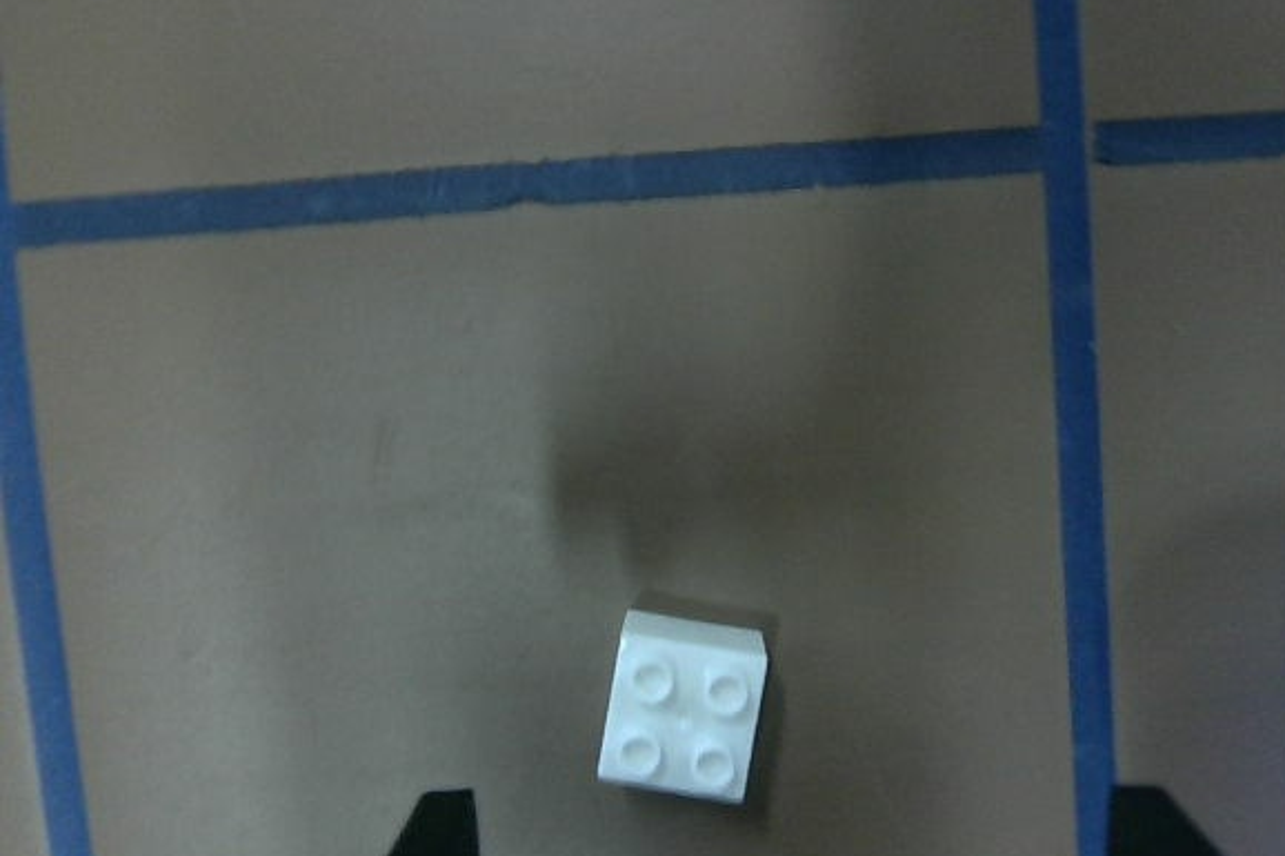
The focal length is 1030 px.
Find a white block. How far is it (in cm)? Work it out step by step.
Pixel: (690, 677)
Endpoints: (669, 790), (699, 621)
Size in the image = sqrt((699 - 669)^2 + (790 - 621)^2) = 172 px
Physical size ≈ 3.6 cm
Depth = focal length * physical size / size in the image = 1030 * 3.6 / 172 = 21.6 cm
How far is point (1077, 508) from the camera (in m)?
0.23
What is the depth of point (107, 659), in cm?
23.4
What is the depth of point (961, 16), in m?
0.23
